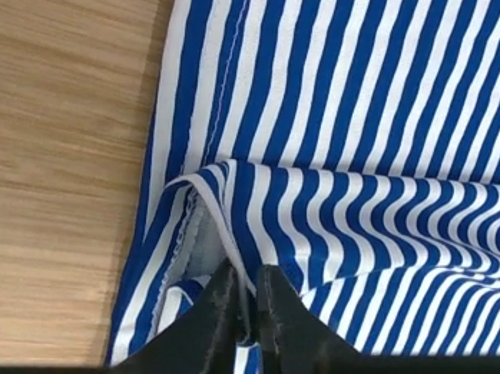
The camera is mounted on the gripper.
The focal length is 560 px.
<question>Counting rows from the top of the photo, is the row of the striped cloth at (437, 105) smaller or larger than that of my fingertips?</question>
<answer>smaller</answer>
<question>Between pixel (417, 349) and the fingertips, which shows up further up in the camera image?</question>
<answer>the fingertips</answer>
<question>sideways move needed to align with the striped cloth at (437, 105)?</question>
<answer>2.2 inches right</answer>
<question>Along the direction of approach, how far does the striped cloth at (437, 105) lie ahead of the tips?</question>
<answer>1.9 inches</answer>
